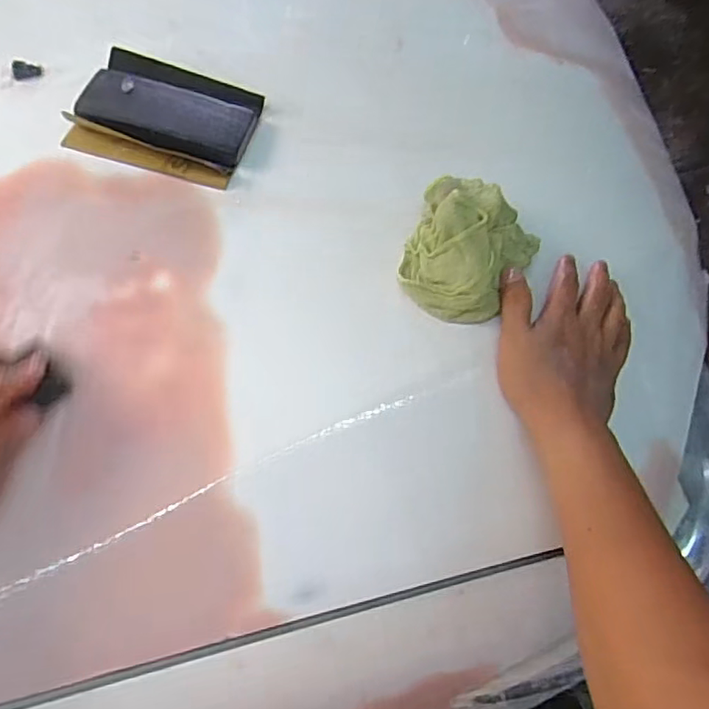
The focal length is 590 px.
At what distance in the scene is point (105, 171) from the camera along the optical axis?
0.485 meters

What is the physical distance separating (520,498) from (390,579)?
108 millimetres

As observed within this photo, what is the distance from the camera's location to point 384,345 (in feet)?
1.539

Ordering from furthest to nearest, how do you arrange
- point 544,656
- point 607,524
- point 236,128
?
point 236,128 > point 544,656 > point 607,524

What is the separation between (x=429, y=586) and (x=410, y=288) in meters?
0.225

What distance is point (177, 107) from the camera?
1.663 feet

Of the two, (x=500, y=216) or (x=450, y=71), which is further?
(x=450, y=71)

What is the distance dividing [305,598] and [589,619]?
17.7cm

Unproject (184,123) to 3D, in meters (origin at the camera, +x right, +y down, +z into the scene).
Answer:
(-0.146, -0.199, 0.505)

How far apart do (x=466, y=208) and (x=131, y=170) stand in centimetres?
27.7

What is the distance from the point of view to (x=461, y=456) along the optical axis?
1.450ft

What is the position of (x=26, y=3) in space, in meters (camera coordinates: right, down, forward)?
(-0.318, -0.340, 0.567)

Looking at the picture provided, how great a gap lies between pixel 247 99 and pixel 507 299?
0.976 ft

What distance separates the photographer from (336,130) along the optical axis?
0.564m

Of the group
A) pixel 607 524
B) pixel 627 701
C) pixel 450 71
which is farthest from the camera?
pixel 450 71

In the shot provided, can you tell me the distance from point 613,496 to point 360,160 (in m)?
0.363

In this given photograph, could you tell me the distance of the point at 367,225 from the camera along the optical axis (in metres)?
0.506

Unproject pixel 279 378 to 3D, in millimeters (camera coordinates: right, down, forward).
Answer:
(-57, 18, 453)

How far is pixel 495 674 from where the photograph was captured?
449mm

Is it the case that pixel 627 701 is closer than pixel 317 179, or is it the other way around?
pixel 627 701

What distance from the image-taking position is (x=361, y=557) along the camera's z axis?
1.346 ft

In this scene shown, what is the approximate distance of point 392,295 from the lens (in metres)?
0.477
